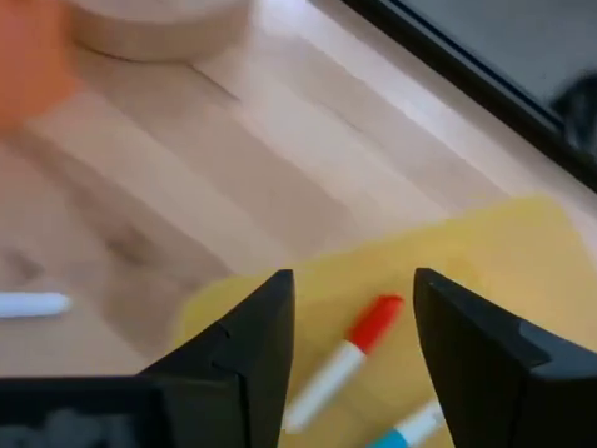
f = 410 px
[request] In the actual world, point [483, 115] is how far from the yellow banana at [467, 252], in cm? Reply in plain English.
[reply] This image doesn't seem to have a yellow banana in it.
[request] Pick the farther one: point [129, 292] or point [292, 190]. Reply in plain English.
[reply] The farther one is point [292, 190].
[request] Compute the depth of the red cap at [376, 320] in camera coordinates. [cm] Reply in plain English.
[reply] It's 21.3 centimeters away.
